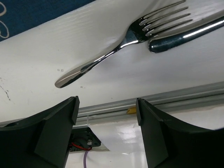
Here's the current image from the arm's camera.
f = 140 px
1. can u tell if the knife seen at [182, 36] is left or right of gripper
Right
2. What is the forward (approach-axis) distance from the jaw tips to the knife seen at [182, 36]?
0.053 m
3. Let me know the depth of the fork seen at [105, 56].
0.172 m
